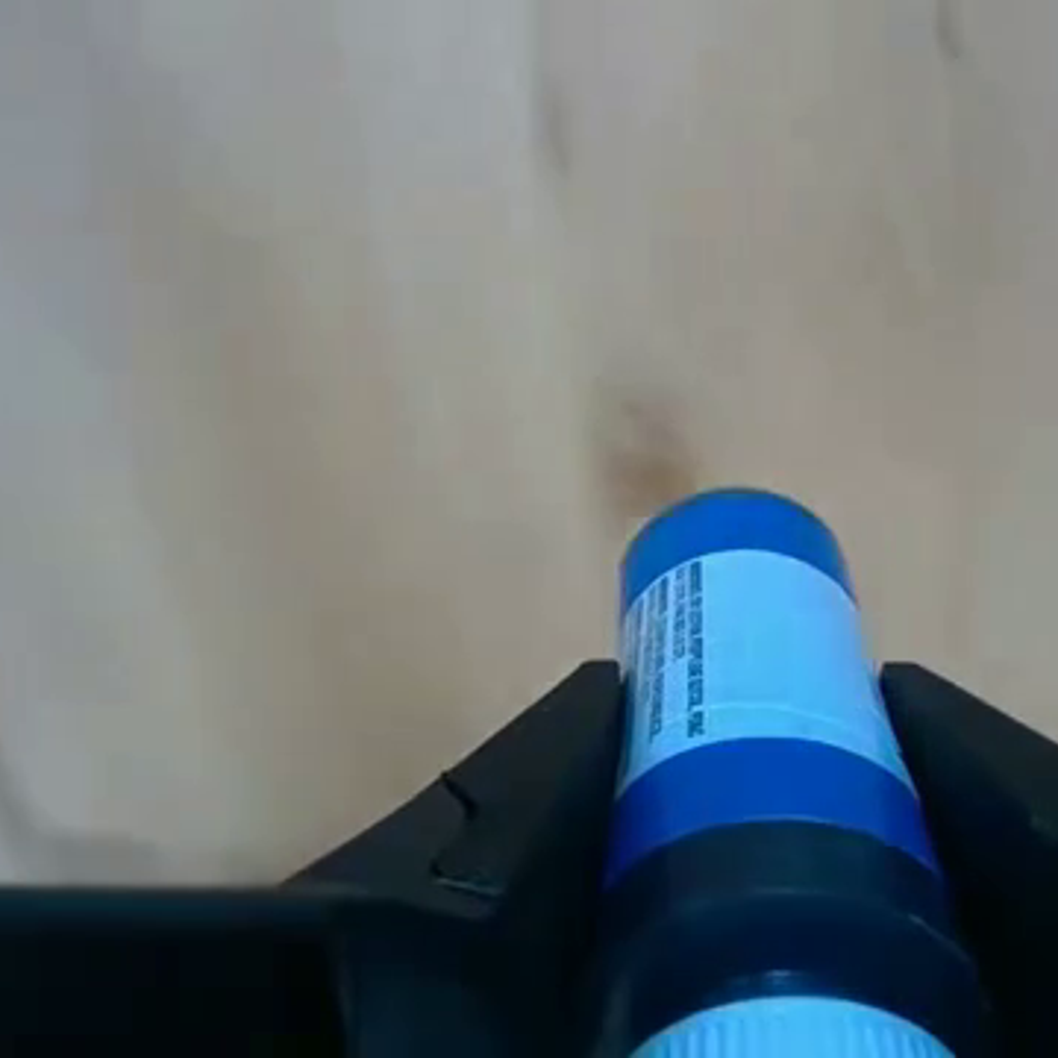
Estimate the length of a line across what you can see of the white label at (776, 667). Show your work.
Physical size ≈ 2.5 cm
Edges: (623, 673), (867, 665)
Apparent size = √((867 − 623)² + (673 − 665)²) = 244 px
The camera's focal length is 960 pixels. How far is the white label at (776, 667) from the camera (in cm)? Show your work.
Distance from the camera = focal length × physical size / apparent size = 960 × 2.5 / 244 = 9.8 cm
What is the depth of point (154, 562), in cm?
29.4
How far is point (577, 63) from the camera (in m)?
0.211
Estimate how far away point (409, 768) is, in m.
0.316
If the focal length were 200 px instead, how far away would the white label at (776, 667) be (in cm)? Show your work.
Distance from the camera = focal length × physical size / apparent size = 200 × 2.5 / 244 = 2.0 cm
